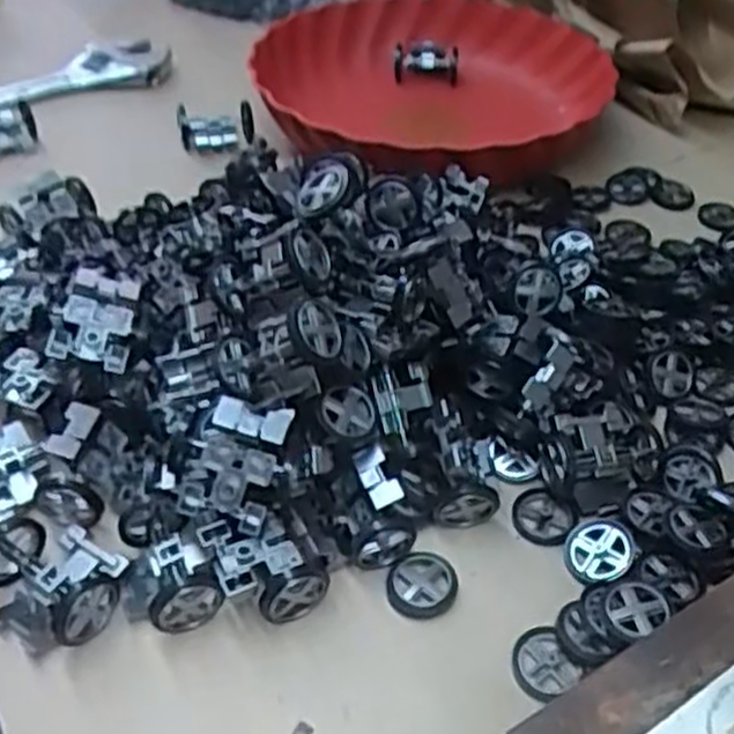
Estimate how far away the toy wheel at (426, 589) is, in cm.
34.8
